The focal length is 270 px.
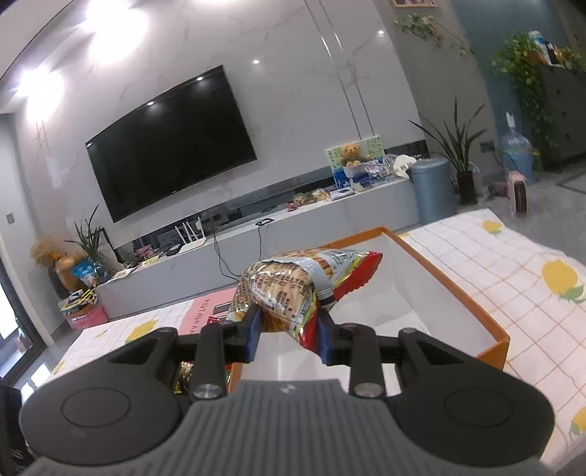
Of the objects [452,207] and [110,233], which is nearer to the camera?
[452,207]

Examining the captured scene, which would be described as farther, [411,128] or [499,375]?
[411,128]

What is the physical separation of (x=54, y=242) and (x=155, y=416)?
280.7 centimetres

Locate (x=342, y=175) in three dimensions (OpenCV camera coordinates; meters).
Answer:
(0.341, -0.449, 1.705)

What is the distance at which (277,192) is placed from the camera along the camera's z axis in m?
1.788

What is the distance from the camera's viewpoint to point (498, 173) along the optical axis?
1.694 metres

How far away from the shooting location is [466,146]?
56.18 inches

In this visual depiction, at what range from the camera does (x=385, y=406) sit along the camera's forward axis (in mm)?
51

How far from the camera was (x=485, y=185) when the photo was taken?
64.30 inches

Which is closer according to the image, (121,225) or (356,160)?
(356,160)

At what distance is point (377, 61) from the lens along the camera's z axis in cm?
147.0

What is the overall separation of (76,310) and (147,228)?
0.904m

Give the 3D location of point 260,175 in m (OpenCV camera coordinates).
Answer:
(-0.193, -0.452, 1.736)

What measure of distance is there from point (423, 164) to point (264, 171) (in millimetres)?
981

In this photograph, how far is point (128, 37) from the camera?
134.0 cm

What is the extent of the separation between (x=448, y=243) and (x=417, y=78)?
1645 millimetres

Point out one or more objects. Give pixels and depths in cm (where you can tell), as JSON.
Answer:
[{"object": "blue bin", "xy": [434, 190], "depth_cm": 131.9}, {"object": "orange box", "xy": [491, 322], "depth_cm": 15.2}, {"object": "grey TV bench", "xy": [253, 235], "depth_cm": 159.9}, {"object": "black TV", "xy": [169, 143], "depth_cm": 156.3}, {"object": "red-and-silver cracker bag", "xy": [293, 286]}]

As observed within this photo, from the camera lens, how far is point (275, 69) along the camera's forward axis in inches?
58.83
